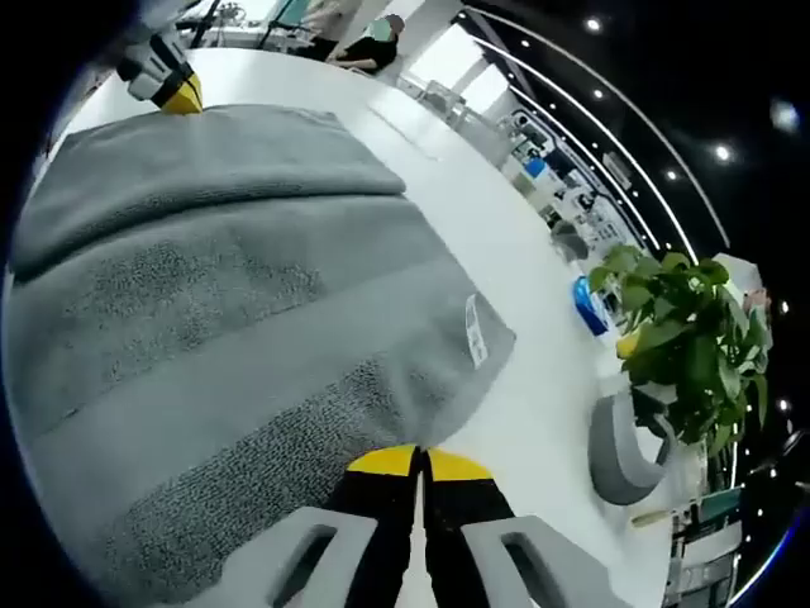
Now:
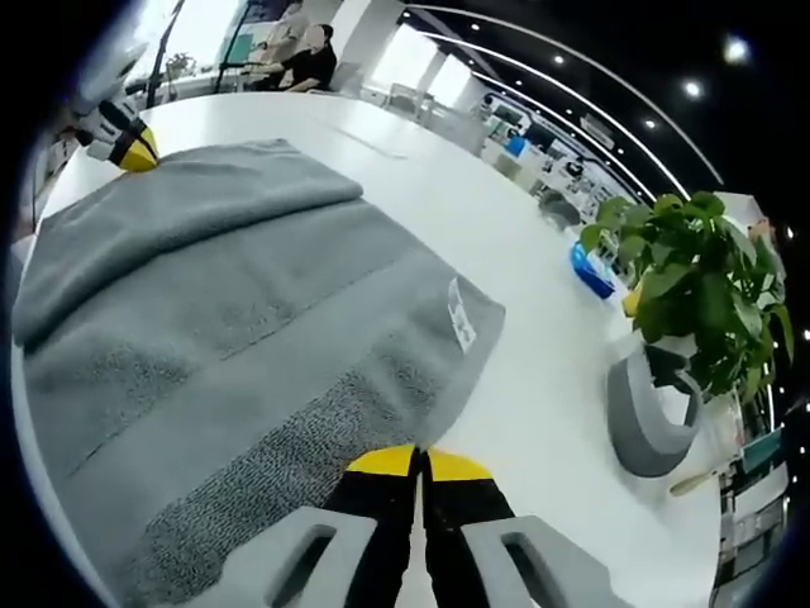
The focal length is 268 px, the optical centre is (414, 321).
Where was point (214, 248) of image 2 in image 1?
[254, 211]
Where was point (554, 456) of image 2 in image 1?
[543, 474]
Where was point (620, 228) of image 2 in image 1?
[627, 275]
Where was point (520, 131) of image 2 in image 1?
[542, 152]
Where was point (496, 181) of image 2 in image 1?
[515, 200]
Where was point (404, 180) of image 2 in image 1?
[437, 182]
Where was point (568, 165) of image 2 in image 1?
[581, 196]
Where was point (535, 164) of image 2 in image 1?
[550, 188]
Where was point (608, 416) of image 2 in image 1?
[588, 445]
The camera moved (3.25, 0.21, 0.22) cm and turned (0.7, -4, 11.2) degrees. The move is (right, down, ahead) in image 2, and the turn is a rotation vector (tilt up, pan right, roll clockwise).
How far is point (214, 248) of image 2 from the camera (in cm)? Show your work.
Match in image 1: (254, 211)
Lens distortion: too large to triangulate
Depth by eye ≈ 13.0 cm
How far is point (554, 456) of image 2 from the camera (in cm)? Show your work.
Match in image 1: (543, 474)
Lens distortion: too large to triangulate
Depth by eye ≈ 15.2 cm
